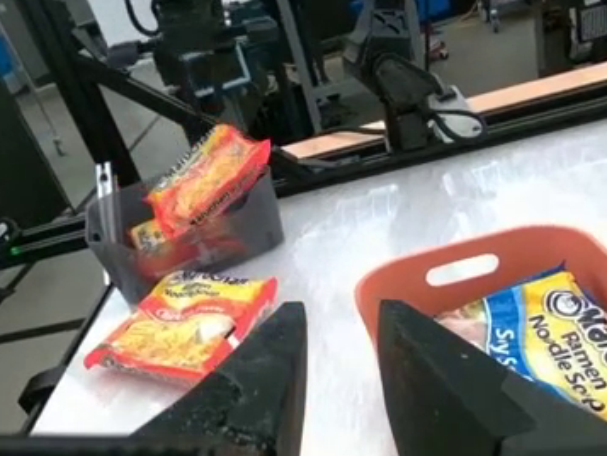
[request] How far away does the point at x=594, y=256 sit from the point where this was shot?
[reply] It's roughly 31.5 centimetres from the lens.
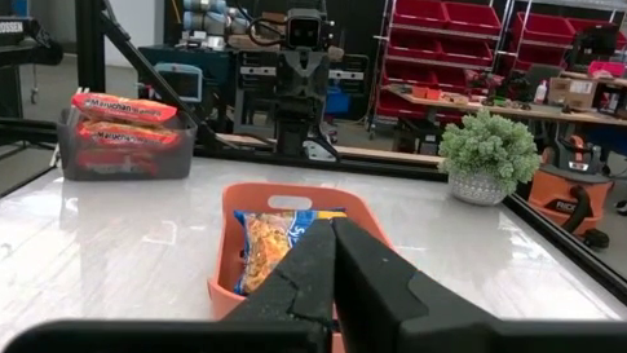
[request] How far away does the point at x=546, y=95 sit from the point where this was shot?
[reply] It's roughly 335.1 centimetres from the lens.
